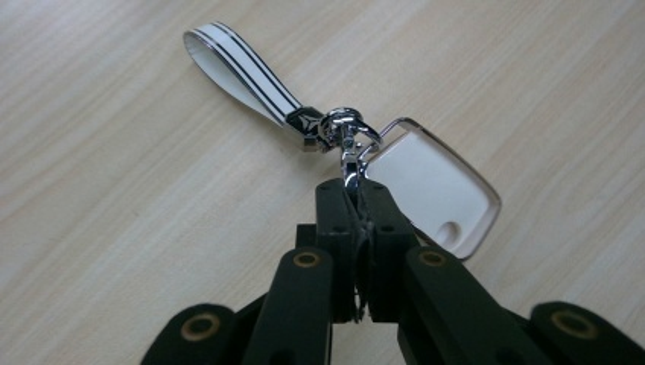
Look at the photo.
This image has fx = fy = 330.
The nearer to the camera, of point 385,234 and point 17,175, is point 385,234.
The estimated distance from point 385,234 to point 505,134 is 12 cm.
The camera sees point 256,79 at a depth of 15 cm.
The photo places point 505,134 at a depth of 16 cm.
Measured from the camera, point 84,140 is 16 cm away.
